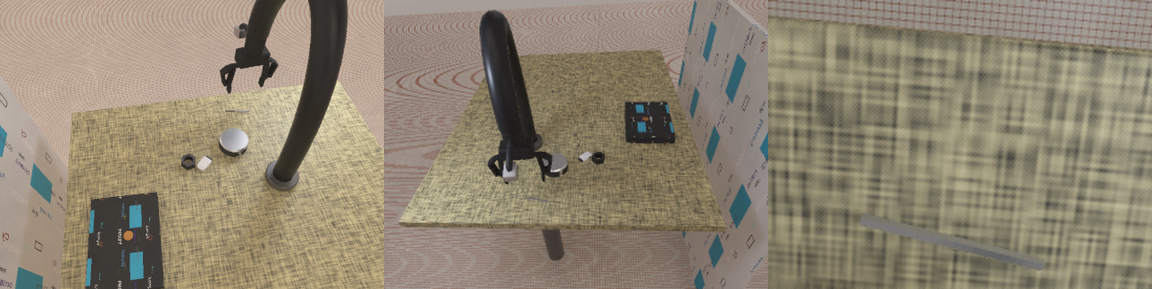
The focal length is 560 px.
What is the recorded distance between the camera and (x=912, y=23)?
39.98 inches

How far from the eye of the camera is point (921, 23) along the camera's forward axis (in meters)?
1.015

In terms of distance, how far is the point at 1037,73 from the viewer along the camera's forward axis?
0.212 meters

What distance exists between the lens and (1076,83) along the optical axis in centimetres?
21.2

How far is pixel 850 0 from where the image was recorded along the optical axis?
1.010 m

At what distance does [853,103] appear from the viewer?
217 millimetres

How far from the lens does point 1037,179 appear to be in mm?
221

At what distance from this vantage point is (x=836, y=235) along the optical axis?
0.229 m
